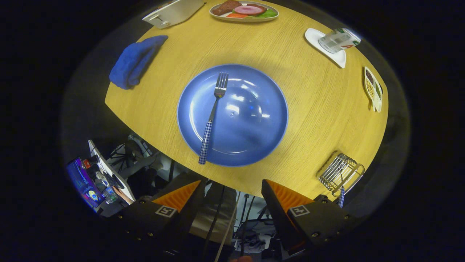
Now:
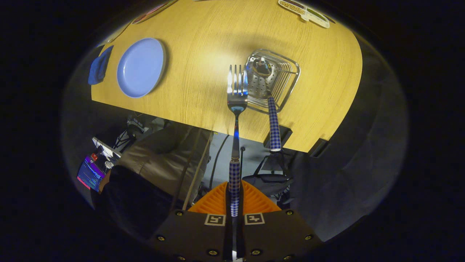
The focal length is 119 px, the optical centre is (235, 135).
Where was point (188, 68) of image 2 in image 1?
[291, 148]
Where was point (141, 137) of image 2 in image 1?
[143, 161]
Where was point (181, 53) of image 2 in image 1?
[291, 127]
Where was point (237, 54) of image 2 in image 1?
[330, 145]
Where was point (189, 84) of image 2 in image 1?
[283, 164]
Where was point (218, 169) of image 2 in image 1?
hidden
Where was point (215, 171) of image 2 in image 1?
hidden
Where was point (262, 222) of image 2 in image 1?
on the gripper
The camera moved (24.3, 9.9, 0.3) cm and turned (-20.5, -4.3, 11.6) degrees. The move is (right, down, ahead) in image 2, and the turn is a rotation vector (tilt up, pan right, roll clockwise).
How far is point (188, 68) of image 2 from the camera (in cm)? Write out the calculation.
Same point in image 1: (291, 148)
Lens distortion: too large to triangulate
Depth by eye ≈ 21.8 cm
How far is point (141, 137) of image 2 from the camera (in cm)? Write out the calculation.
Same point in image 1: (143, 161)
Lens distortion: too large to triangulate
Depth by eye ≈ 106.2 cm
